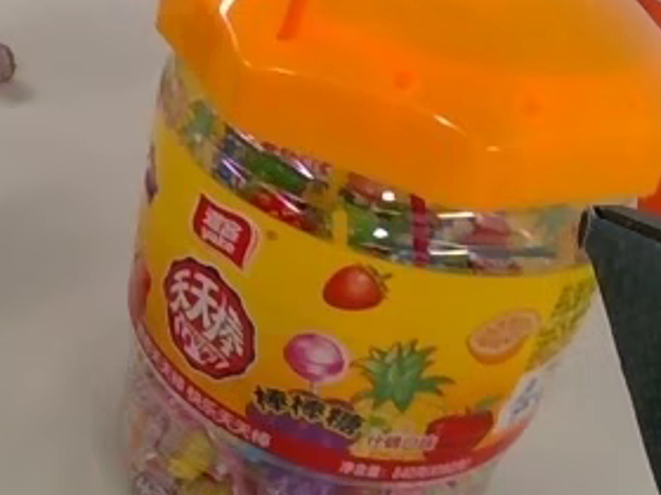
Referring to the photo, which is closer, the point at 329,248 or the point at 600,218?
the point at 600,218

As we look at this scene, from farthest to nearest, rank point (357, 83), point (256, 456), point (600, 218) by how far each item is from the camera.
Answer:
point (256, 456) → point (357, 83) → point (600, 218)

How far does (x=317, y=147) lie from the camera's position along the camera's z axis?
0.228 metres

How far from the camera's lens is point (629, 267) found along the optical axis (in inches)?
3.91

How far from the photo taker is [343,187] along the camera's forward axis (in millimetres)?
233

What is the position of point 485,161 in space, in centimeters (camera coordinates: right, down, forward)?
(3.5, -2.1, 22.2)

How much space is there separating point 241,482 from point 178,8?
152 mm

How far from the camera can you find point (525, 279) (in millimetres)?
252

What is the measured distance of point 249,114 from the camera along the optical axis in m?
0.230

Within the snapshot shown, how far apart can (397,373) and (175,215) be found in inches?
3.03

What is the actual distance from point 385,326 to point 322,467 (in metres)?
0.059

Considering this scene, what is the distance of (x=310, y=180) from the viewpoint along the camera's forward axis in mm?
235

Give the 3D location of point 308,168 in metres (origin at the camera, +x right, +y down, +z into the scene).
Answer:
(-0.006, -0.020, 0.234)

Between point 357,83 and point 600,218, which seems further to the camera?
point 357,83

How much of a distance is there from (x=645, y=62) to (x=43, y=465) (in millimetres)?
248

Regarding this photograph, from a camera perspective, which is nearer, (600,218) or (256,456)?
(600,218)

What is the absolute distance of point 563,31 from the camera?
232 mm

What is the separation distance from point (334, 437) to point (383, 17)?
0.124 meters

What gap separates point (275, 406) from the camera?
273mm

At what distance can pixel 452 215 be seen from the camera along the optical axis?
0.232m

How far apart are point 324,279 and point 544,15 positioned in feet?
0.284

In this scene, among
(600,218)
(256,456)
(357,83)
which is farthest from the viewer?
(256,456)

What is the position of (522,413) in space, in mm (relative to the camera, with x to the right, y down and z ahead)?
(58, 51, 300)
